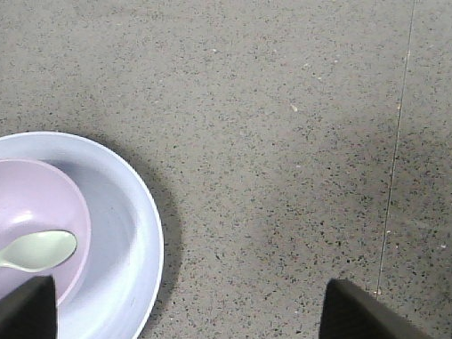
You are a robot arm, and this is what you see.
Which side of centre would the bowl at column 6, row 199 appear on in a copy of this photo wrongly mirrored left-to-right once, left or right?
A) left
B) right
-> B) right
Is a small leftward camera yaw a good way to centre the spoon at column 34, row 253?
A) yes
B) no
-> A) yes
